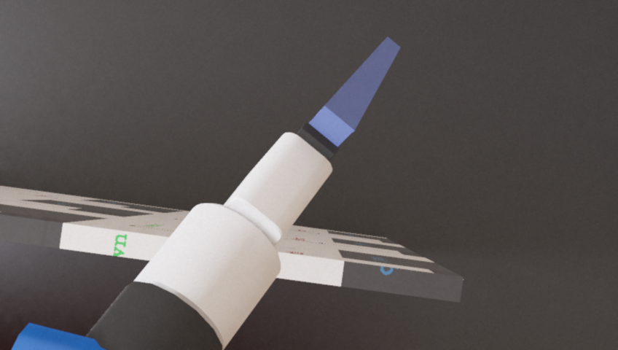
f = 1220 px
Q: Which sits closer to the camera, the surface at (311, 145) or the surface at (248, 122), in this frame?
A: It looks like the surface at (311, 145) is nearer.
Q: depth of the surface at (355, 160)
A: Close to 6.3 ft.
Q: How far away from the viewer does the surface at (103, 317) sit?
A: The depth is 2.1 ft.
